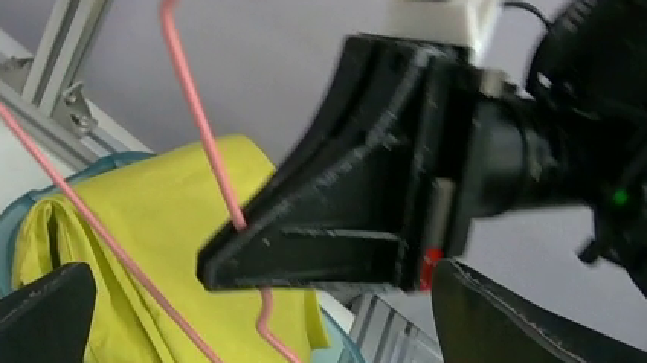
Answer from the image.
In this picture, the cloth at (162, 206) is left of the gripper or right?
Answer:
left
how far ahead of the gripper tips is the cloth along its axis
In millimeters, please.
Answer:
around 263 millimeters
